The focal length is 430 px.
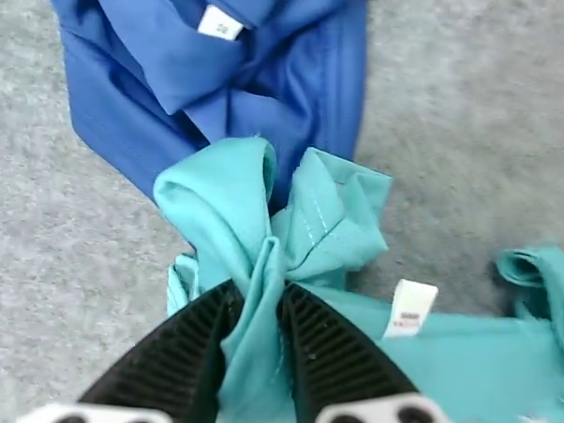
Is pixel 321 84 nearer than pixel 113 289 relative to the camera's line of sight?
Yes

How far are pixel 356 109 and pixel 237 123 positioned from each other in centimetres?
5.6

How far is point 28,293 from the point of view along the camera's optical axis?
0.733 feet

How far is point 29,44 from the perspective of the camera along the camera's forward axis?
19.0cm

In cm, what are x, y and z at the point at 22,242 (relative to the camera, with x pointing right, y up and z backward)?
(-13.1, -1.6, -21.5)

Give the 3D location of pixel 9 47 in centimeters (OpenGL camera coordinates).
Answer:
(-12.3, 7.4, -19.0)

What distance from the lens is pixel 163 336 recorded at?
0.096m

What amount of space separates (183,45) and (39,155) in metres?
0.097

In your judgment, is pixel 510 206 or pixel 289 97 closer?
pixel 289 97

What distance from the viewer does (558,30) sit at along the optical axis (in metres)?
0.203

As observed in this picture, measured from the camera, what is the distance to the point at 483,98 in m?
0.208

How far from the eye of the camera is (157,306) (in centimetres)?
22.9

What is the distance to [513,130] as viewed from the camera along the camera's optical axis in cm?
21.3

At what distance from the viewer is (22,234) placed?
214 millimetres

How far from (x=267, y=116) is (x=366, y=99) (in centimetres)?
5.1

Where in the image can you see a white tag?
[411,308]

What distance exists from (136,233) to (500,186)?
188mm
